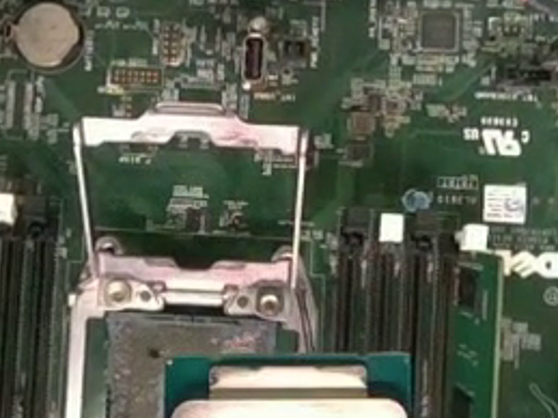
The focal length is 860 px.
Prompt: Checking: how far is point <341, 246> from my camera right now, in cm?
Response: 26.4

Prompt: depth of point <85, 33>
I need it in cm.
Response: 26.5

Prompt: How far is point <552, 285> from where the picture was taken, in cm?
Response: 27.1

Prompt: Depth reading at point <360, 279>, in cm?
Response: 26.6

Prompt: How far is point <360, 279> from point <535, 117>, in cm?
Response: 7.4

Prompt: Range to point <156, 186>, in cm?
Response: 26.6

